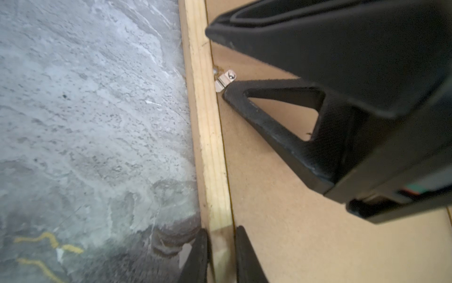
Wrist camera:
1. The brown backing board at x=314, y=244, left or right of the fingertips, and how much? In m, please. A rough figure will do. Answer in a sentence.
The left/right gap between the gripper fingers and the brown backing board at x=314, y=244 measures 0.07 m right.
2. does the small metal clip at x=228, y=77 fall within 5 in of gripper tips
Yes
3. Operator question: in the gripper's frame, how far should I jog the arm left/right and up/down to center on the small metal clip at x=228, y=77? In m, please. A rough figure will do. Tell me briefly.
The gripper should go 0.01 m right and 0.08 m up.
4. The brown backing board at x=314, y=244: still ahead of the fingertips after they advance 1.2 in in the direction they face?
No
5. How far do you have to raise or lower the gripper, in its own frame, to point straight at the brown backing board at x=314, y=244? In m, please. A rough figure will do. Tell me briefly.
You'd move 0.03 m down.
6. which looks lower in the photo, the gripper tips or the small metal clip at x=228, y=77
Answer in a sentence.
In the photo, the gripper tips appear lower than the small metal clip at x=228, y=77.
